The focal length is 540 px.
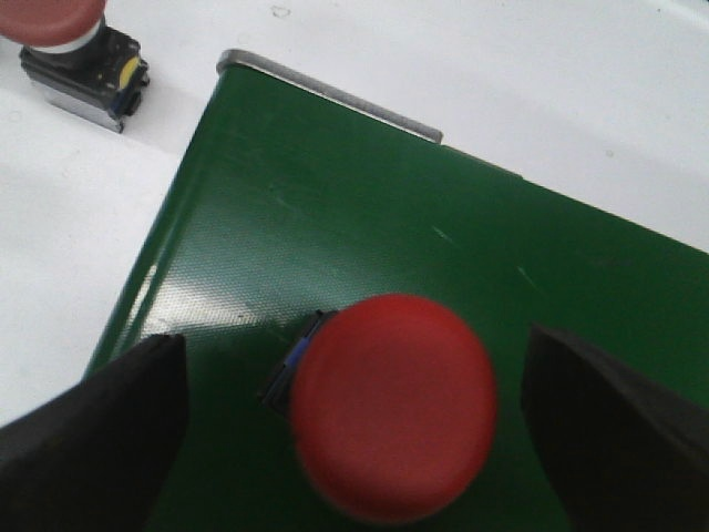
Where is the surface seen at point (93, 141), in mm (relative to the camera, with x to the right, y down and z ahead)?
(-115, -45, 241)

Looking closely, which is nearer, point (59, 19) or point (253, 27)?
point (59, 19)

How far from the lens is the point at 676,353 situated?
7.65 inches

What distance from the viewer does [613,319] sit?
192 millimetres

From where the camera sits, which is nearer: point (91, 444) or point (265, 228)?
point (91, 444)

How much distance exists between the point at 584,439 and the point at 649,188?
0.783ft

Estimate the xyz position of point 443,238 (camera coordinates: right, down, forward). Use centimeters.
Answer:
(3.0, -0.2, 18.6)

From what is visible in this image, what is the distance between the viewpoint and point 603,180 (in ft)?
0.944

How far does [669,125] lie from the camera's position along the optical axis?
0.301m

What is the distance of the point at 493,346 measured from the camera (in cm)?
18.2

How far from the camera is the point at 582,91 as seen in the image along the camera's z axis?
295mm

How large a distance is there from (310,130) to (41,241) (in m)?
0.130

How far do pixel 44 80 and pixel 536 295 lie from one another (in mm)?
201

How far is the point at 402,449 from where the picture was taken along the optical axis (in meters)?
0.102

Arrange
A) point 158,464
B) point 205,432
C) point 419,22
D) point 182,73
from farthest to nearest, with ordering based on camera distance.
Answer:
point 419,22 → point 182,73 → point 205,432 → point 158,464

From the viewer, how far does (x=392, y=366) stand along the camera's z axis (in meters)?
0.106

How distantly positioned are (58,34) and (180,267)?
83 millimetres

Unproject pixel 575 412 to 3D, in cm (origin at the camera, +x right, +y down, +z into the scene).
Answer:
(3.8, 2.9, 9.6)

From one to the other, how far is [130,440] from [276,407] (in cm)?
7.3

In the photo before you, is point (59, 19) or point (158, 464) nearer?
point (158, 464)

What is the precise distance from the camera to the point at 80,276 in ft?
0.754

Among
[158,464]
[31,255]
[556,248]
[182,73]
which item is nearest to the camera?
[158,464]
